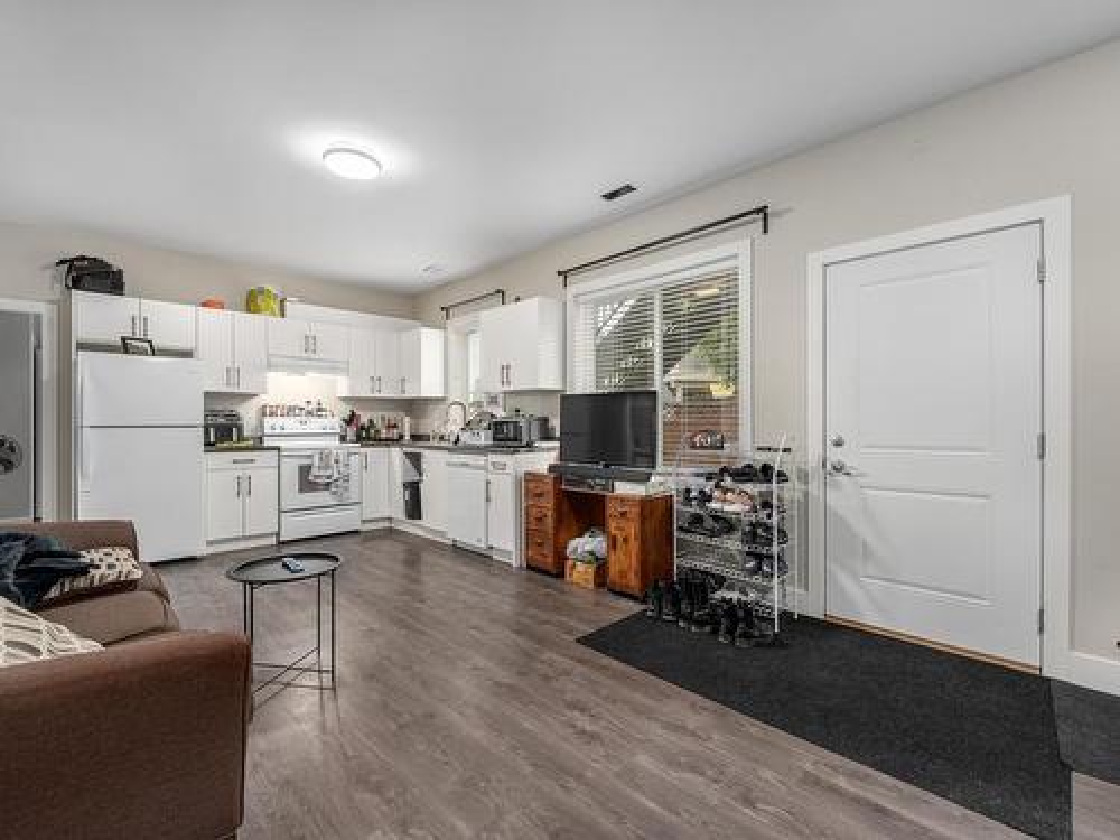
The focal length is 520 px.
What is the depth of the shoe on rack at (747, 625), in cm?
281.1
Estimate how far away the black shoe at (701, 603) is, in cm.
311.6
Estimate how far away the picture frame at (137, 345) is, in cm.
441.4
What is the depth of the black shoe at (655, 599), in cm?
315.6
